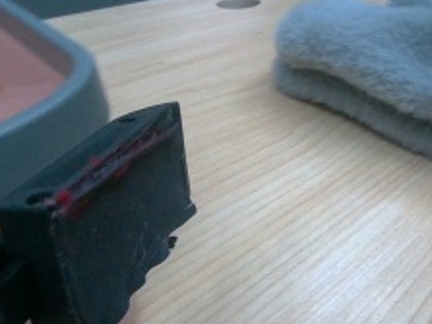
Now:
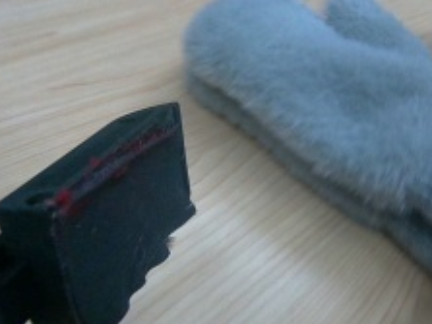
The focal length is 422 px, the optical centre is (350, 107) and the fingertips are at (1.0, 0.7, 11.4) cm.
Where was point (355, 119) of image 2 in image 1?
[430, 64]
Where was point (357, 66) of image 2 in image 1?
[426, 22]
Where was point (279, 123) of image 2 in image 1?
[366, 73]
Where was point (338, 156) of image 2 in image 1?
[419, 90]
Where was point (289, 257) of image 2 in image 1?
[383, 190]
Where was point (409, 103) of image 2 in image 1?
out of view
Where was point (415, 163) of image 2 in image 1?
out of view
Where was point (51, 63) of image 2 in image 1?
[164, 79]
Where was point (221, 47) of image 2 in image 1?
[311, 27]
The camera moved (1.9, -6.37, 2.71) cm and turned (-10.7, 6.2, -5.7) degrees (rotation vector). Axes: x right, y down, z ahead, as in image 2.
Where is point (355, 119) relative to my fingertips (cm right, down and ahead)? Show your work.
Same point in image 1: (430, 64)
Lens distortion: small
Corrected for the turn = (430, 64) rotated by (10.7, -6.2, 5.7) degrees = (393, -11)
Disparity in y = -11 - 119 = -130 px
Pixels from centre = -11 - 107 = -118 px
Depth = (focal length * move down - pixels from centre * move ahead) / disparity = (422 * (-6.37) - (-118) * 2.71) / (-130) = (-2688.14 - (-319.78)) / (-130) = -2368.36 / (-130) = 18.2 cm
Right of the camera = (x - centre x) * depth / focal length = (355 - 350) * 18.2 / 422 = 0.2 cm
Down from the camera = (y - centre y) * depth / focal length = (119 - 107) * 18.2 / 422 = 0.5 cm
From the fingertips = (right, down, depth) - fingertips = (0.2, 0.5, 18.2) - (1.0, 0.7, 11.4) = (-0.8, -0.2, 6.8) cm
Would the fingertips close on that exact spot? no
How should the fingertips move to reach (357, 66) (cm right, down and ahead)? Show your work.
Same point in image 1: (426, 22)
Lens distortion: small
Corrected for the turn = (426, 22) rotated by (10.7, -6.2, 5.7) degrees = (395, -56)
Disparity in y = -56 - 66 = -122 px
Pixels from centre = -56 - 107 = -163 px
Depth = (focal length * move down - pixels from centre * move ahead) / disparity = (422 * (-6.37) - (-163) * 2.71) / (-122) = (-2688.14 - (-441.73)) / (-122) = -2246.41 / (-122) = 18.4 cm
Right of the camera = (x - centre x) * depth / focal length = (357 - 350) * 18.4 / 422 = 0.3 cm
Down from the camera = (y - centre y) * depth / focal length = (66 - 107) * 18.4 / 422 = -1.8 cm
From the fingertips = (right, down, depth) - fingertips = (0.3, -1.8, 18.4) - (1.0, 0.7, 11.4) = (-0.7, -2.5, 7.0) cm
Would the fingertips close on that exact spot? no
